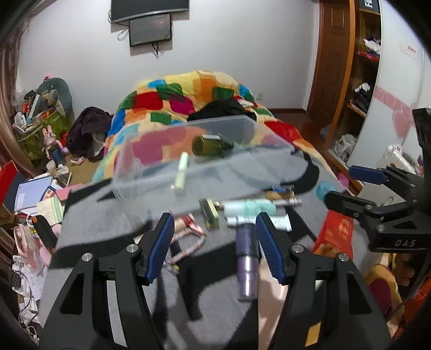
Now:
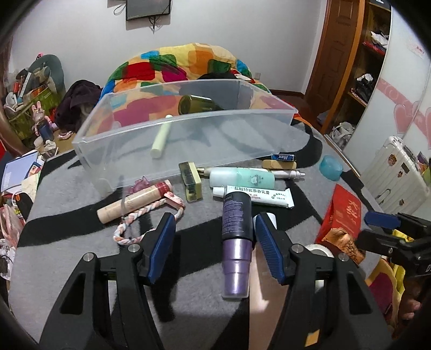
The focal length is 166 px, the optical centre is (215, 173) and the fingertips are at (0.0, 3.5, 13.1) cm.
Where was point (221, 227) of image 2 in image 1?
[235, 248]
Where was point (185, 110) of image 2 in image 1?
[198, 149]
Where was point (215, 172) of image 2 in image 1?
[228, 205]
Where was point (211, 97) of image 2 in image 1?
[220, 134]
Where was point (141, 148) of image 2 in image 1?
[163, 184]
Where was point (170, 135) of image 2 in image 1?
[188, 172]
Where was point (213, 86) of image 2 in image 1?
[221, 124]
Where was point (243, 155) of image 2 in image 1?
[250, 188]
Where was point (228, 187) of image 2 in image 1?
[238, 216]
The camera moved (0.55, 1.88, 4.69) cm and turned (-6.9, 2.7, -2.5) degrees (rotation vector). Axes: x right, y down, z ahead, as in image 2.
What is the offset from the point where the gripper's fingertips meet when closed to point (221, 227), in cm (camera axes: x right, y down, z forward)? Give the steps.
Same point in image 1: (235, 248)
Lens distortion: small
With the camera's turn undone = (235, 248) rotated by (6.9, -2.7, 2.5) degrees = (224, 225)
Shift in x = 224 - 221 = 3 px, too small to triangulate
Depth ~ 14.6 cm
Right of the camera ~ 0.5 cm
Down from the camera ~ 4.9 cm
Offset = (right, down, depth) - fingertips = (0.5, 4.9, 14.6) - (0.0, 3.5, 13.1) = (0.5, 1.4, 1.5) cm
Would the fingertips close on that exact spot? maybe
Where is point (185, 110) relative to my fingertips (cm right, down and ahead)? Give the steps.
Same point in image 1: (198, 149)
Lens distortion: too large to triangulate
Depth ~ 25.2 cm
Right of the camera ~ -5.0 cm
Down from the camera ~ -10.3 cm
Offset = (right, down, depth) - fingertips = (-5.0, -10.3, 25.2) - (0.0, 3.5, 13.1) = (-5.0, -13.8, 12.1) cm
Would the fingertips close on that exact spot? no
